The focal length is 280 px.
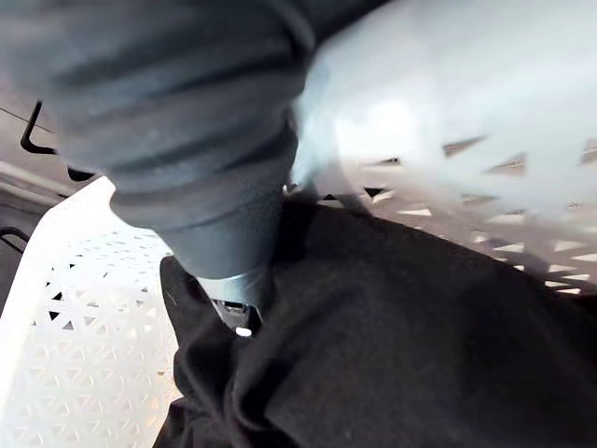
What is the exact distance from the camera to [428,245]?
7.9cm

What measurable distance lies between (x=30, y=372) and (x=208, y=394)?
0.112 m

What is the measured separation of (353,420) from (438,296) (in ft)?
0.120

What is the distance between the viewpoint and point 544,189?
5.4cm

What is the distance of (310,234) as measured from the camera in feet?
0.265

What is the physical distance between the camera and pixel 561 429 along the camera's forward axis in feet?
0.199

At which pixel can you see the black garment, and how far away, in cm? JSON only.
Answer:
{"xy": [392, 355], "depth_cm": 6.7}

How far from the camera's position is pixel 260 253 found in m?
0.072

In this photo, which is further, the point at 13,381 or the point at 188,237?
the point at 13,381

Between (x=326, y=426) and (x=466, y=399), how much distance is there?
1.26 inches

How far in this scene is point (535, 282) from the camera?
84mm

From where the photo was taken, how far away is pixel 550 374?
68 millimetres

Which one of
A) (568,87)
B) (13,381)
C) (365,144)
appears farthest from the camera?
(13,381)

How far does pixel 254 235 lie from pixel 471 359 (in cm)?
5.9

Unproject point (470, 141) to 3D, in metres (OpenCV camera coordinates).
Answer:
(0.033, -0.017, 0.051)

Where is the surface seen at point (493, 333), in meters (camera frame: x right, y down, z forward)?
(0.051, 0.025, 0.070)

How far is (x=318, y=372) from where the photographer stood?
0.234 ft

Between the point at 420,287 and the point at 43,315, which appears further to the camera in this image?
the point at 43,315
